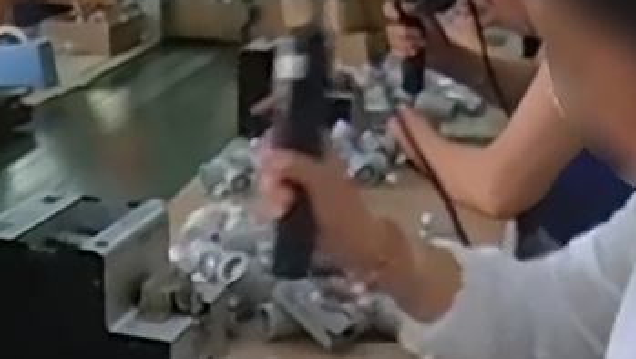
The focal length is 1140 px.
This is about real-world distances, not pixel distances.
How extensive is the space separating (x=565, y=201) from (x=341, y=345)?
0.722 metres

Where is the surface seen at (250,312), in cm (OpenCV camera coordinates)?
(-6.4, 12.6, 108.9)

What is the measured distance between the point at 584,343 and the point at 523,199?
0.521 m

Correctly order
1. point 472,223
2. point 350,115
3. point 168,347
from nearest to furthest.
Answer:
point 168,347
point 472,223
point 350,115

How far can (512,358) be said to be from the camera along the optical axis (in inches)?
37.93

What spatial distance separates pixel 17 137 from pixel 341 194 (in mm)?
1181

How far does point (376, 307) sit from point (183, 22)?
6.334 feet

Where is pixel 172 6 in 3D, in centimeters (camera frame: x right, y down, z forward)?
(-36.7, -43.6, 286.5)

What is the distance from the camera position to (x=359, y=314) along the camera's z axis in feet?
3.497

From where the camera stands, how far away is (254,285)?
109.0cm

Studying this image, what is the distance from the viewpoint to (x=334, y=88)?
69.63 inches

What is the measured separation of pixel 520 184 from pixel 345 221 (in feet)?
1.840

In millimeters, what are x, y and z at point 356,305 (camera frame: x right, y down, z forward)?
(35, 117, 1066)

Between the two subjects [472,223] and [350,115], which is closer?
[472,223]

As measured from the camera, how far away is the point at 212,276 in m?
1.103

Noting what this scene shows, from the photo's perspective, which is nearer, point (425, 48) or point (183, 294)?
point (183, 294)

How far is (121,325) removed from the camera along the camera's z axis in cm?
89.3

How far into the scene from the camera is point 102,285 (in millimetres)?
890

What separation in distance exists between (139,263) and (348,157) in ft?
2.396

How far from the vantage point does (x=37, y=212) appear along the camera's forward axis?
3.191 feet

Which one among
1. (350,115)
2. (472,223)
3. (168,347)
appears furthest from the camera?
(350,115)

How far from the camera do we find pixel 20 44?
7.404 feet

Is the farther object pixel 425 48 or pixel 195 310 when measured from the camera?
pixel 425 48
